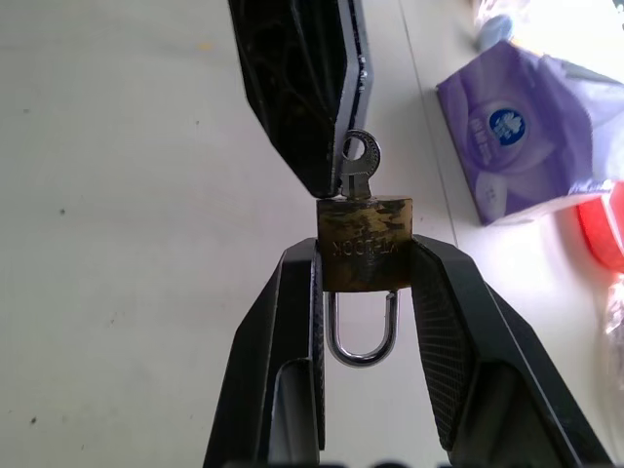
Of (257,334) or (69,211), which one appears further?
(69,211)

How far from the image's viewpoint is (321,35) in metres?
0.076

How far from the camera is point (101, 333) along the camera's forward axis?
134 millimetres

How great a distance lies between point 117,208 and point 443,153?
23.9 cm

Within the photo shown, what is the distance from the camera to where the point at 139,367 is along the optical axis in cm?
13.8

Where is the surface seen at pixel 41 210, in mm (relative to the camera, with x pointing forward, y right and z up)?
(135, -94, 8)

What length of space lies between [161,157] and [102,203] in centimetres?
3.3

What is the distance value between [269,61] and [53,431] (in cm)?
12.6

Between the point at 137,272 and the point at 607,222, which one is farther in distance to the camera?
the point at 607,222

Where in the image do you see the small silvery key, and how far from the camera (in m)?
[359, 163], 0.094 m

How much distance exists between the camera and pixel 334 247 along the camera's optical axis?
0.094 meters

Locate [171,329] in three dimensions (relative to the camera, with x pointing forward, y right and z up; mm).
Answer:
(149, -53, -37)

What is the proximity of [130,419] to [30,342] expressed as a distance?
0.135 feet

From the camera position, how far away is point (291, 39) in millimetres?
77

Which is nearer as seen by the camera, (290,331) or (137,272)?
(290,331)

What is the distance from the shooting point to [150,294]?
0.149 m

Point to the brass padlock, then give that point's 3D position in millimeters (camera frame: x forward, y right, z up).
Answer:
[364, 254], at (94, 14, -5)

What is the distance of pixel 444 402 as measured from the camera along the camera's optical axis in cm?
6.9

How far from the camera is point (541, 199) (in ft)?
0.848
